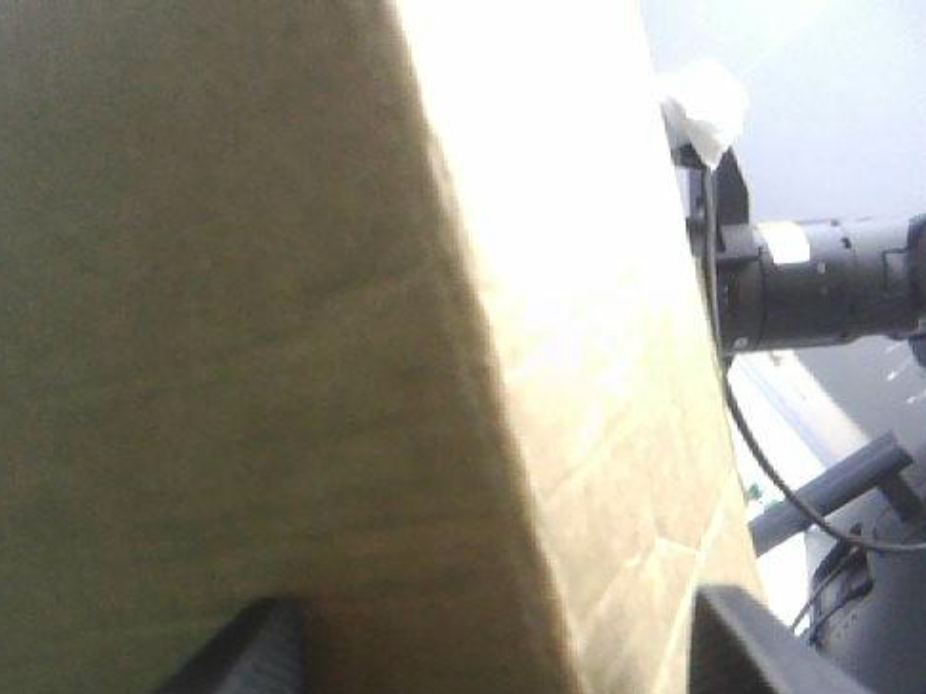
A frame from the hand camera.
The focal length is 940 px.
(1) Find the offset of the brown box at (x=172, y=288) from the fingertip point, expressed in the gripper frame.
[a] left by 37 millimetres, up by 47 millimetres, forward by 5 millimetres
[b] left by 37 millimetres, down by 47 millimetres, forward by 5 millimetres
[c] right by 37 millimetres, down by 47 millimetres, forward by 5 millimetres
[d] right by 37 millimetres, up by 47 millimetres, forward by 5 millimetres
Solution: a
